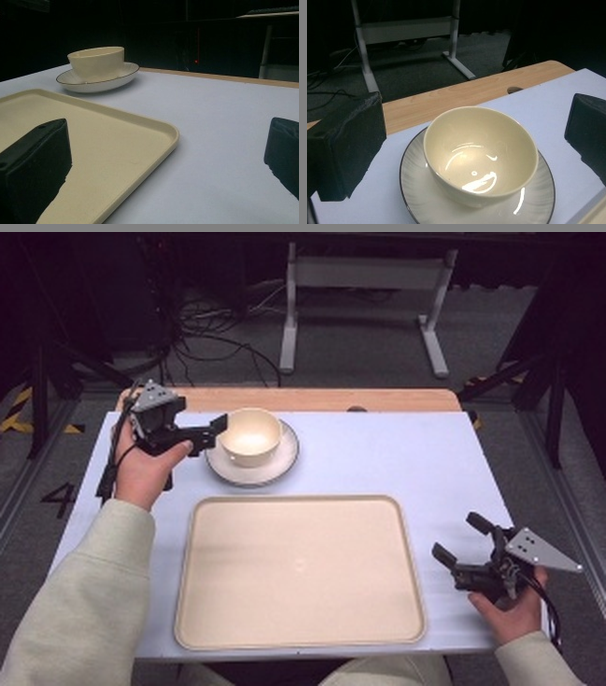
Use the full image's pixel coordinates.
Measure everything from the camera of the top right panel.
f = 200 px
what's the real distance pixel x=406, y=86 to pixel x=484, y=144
1.31 m

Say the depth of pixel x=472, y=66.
1.79 m

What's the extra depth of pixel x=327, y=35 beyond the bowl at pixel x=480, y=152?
1.29 m

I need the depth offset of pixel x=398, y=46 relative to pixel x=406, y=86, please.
0.47 m

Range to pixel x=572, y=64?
0.98 m

